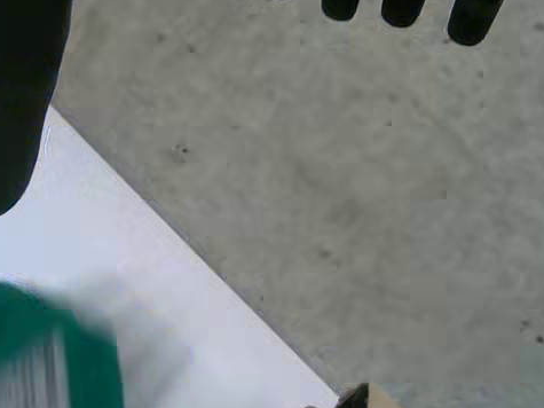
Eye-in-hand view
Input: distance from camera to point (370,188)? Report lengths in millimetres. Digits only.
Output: 518
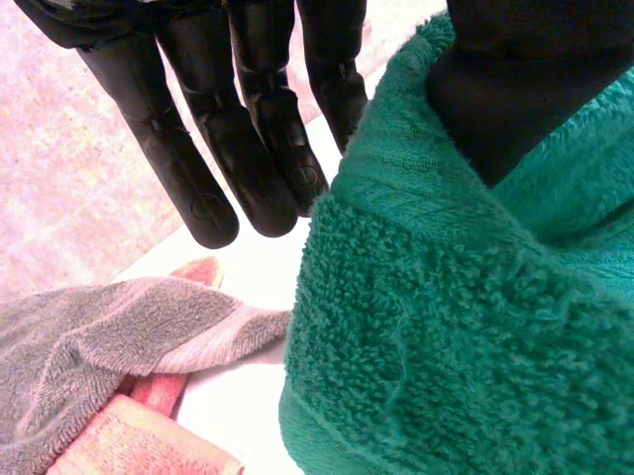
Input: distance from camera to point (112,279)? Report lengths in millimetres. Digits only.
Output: 651
